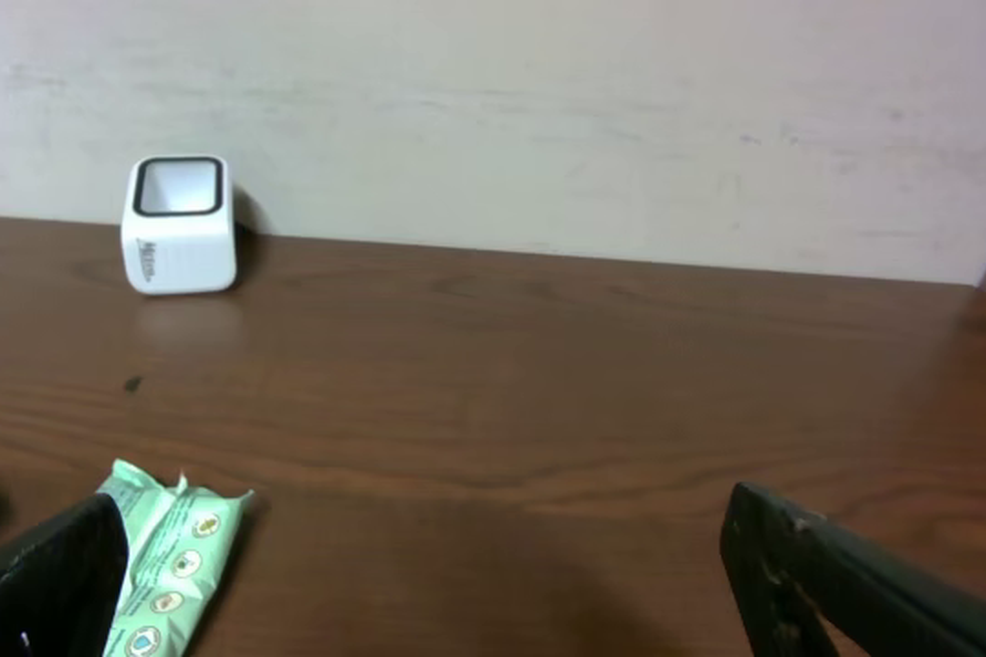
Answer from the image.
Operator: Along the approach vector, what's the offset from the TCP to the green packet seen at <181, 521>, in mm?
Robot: Approx. 134 mm
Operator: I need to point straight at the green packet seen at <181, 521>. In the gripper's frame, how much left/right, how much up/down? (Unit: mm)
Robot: Left: 106 mm; down: 121 mm
